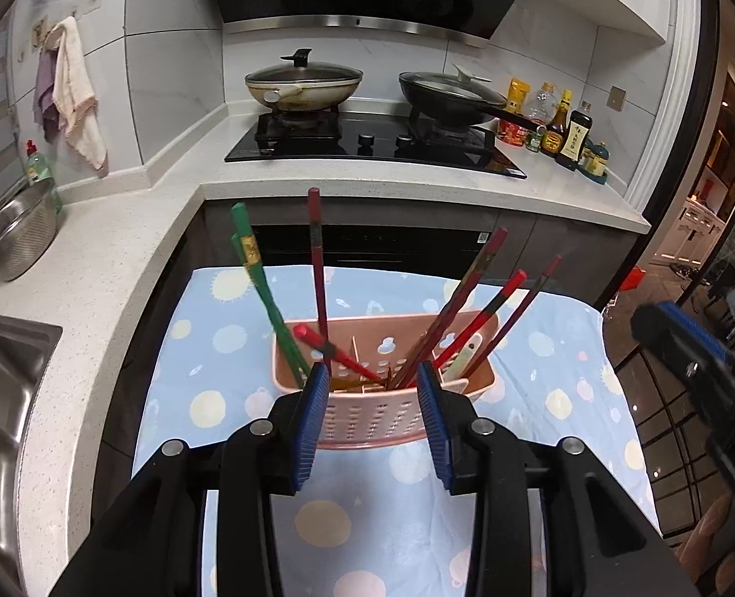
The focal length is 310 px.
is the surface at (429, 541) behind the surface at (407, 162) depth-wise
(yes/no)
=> No.
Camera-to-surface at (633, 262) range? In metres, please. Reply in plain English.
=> I'd say 0.830 m.
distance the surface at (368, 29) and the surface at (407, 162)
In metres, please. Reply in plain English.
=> They're about 0.597 m apart.
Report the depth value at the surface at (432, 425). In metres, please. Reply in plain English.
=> I'd say 0.091 m.
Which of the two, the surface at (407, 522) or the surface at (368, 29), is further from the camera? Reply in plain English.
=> It would be the surface at (368, 29).
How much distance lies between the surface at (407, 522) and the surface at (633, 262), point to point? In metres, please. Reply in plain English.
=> Roughly 1.185 m.
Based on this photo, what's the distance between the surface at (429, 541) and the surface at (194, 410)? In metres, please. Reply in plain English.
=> Around 0.291 m, point to point.
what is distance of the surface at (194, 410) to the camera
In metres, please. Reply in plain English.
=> Approximately 0.296 m.
